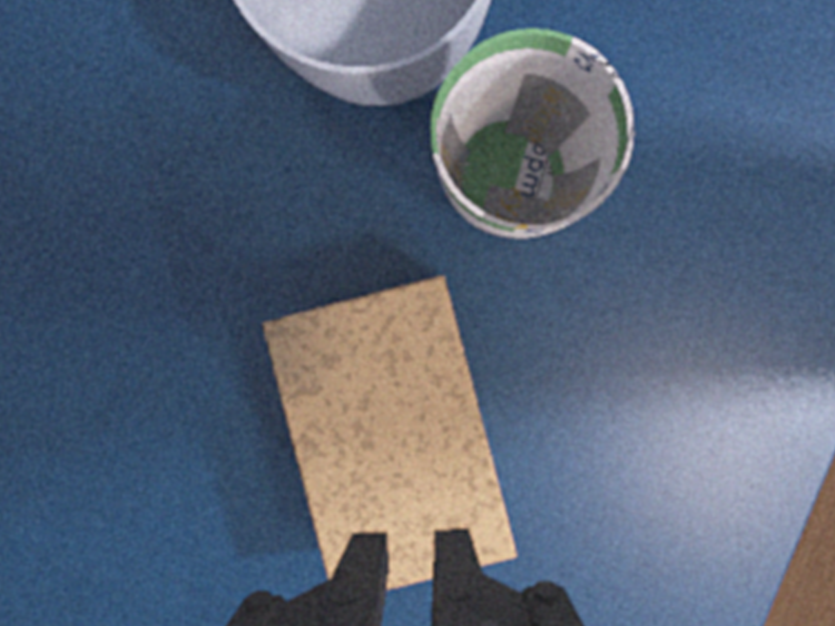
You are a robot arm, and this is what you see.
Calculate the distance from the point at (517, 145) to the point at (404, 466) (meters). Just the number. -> 0.135
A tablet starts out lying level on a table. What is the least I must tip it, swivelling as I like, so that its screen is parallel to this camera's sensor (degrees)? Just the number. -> 3
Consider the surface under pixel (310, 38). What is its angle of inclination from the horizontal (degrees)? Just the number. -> 0
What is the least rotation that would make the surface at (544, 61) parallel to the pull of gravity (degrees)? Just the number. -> 2
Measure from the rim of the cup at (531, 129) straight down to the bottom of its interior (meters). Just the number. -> 0.082
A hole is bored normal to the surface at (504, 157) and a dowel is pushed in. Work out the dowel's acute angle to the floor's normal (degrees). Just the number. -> 0
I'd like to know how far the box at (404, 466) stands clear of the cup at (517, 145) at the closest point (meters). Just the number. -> 0.020
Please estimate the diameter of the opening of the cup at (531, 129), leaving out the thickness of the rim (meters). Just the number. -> 0.054
